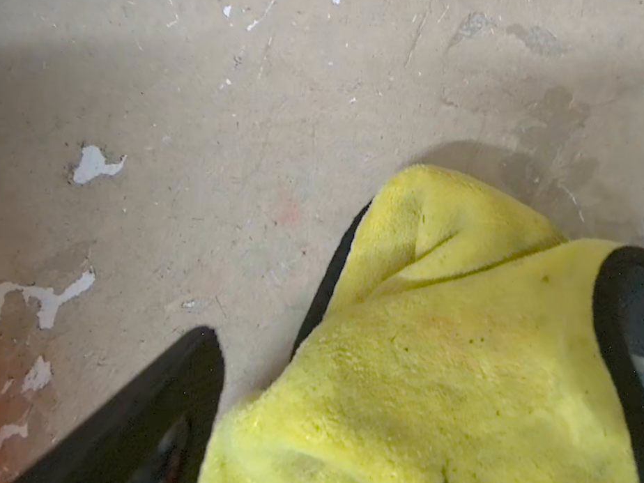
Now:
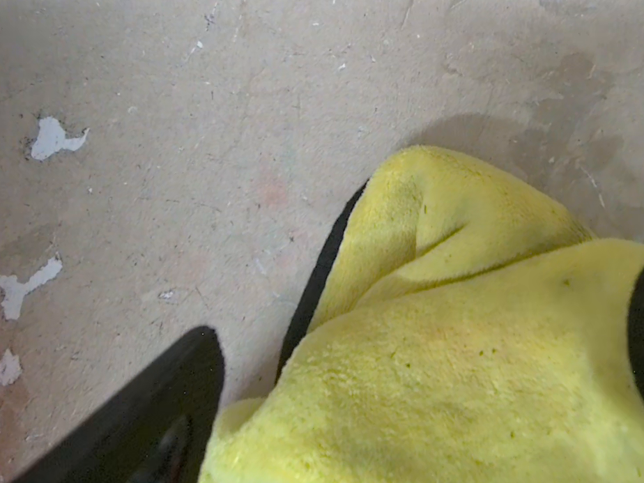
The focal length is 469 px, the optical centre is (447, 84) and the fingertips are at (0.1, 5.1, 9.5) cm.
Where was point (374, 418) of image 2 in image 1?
[376, 392]
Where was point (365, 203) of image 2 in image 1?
[370, 217]
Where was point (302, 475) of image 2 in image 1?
[312, 436]
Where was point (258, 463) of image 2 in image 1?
[275, 425]
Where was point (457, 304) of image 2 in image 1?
[450, 298]
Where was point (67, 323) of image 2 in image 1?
[97, 331]
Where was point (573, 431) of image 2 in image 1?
[552, 409]
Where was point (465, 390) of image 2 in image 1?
[457, 373]
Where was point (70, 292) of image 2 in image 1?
[100, 302]
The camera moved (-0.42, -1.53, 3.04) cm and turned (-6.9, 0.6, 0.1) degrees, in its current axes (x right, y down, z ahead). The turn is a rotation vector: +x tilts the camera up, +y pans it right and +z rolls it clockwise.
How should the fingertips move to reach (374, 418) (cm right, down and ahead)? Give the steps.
Same point in image 1: (376, 392)
Lens distortion: small
Corrected for the turn = (376, 392) rotated by (6.9, -0.6, -0.1) degrees = (376, 317)
Shift in y = 317 - 418 = -101 px
Pixels from centre = 317 - 84 = 233 px
Depth = (focal length * move down - pixels from centre * move ahead) / shift = (469 * (-1.53) - 233 * 3.04) / (-101) = (-717.57 - 708.32) / (-101) = -1425.89 / (-101) = 14.1 cm
Right of the camera: about -2.2 cm
Down from the camera: about 9.3 cm
Offset = (right, down, depth) - fingertips = (-2.2, 9.3, 14.1) - (0.1, 5.1, 9.5) = (-2.3, 4.2, 4.6) cm
Between the fingers? no
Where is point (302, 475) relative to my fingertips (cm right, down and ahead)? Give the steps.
Same point in image 1: (312, 436)
Lens distortion: small
Corrected for the turn = (312, 436) rotated by (6.9, -0.6, -0.1) degrees = (318, 356)
Shift in y = 356 - 475 = -119 px
Pixels from centre = 356 - 84 = 272 px
Depth = (focal length * move down - pixels from centre * move ahead) / shift = (469 * (-1.53) - 272 * 3.04) / (-119) = (-717.57 - 826.88) / (-119) = -1544.45 / (-119) = 13.0 cm
Right of the camera: about -4.0 cm
Down from the camera: about 10.1 cm
Offset = (right, down, depth) - fingertips = (-4.0, 10.1, 13.0) - (0.1, 5.1, 9.5) = (-4.1, 5.0, 3.5) cm
Between the fingers? no
